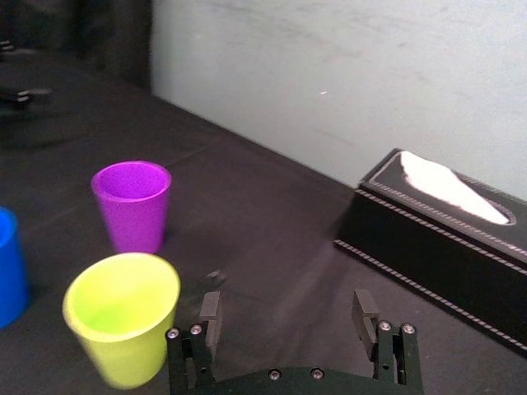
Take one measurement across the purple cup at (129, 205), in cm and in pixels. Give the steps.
Real size ≈ 5.8 cm
Edges: (100, 205), (167, 207)
Size in the image = √((167 - 100)² + (207 - 205)²) = 67 px
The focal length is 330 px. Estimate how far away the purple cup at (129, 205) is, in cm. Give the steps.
Depth = focal length · real size / size in the image = 330 · 5.8 / 67 = 28.6 cm
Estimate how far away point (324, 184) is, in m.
0.500
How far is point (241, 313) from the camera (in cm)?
29.4
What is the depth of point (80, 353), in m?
0.242
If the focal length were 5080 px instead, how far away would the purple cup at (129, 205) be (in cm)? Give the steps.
Depth = focal length · real size / size in the image = 5080 · 5.8 / 67 = 439.8 cm
